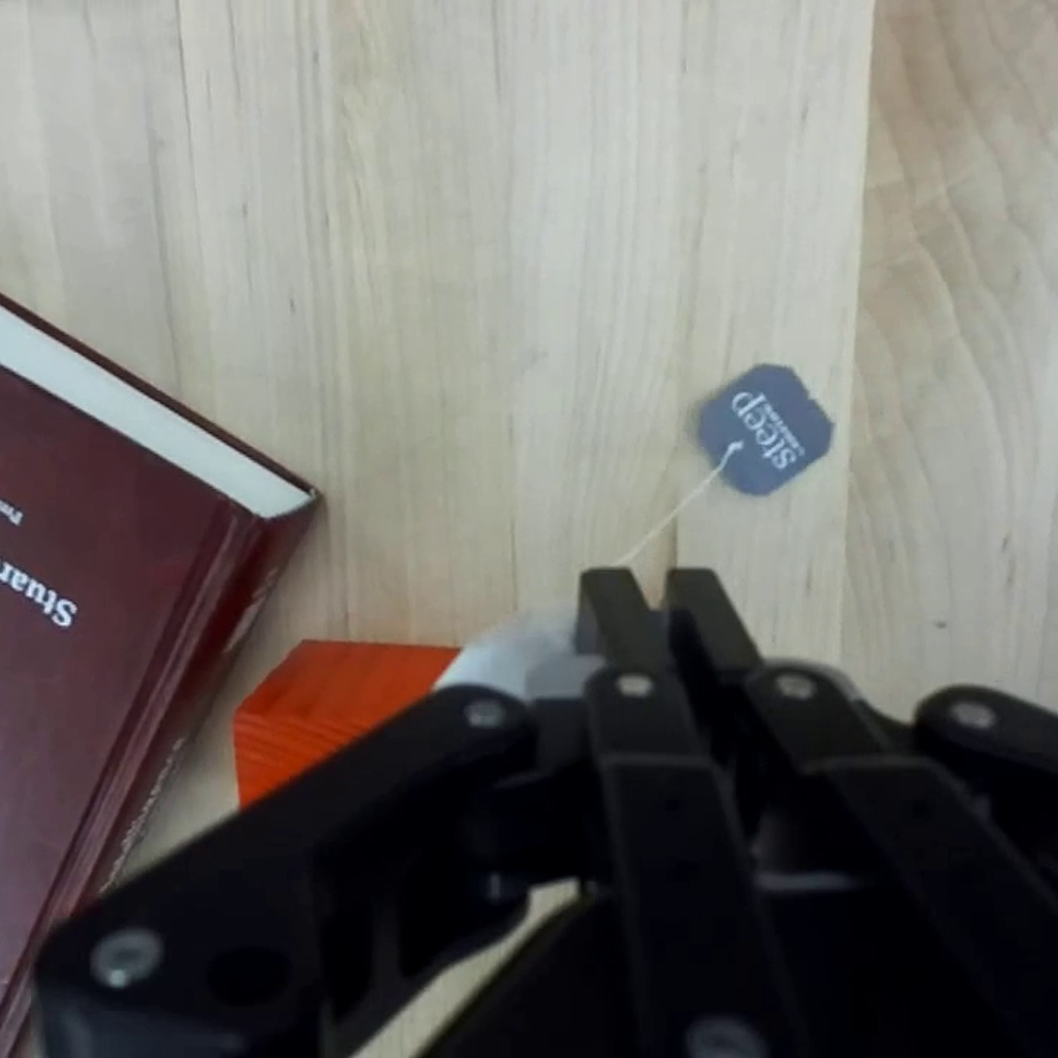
Where, left or right, would the blue-grey tag at <763, 429> be in a left-right mirrored copy of the picture? left
Which direction, as seen by the camera, would carry the blue-grey tag at <763, 429> toward the red block at <338, 691> rather than away from it: left or right? left
If one sentence says the red block at <338, 691> is not left of centre and another says the red block at <338, 691> is not right of centre, which sentence is wrong, the first or the second? the first
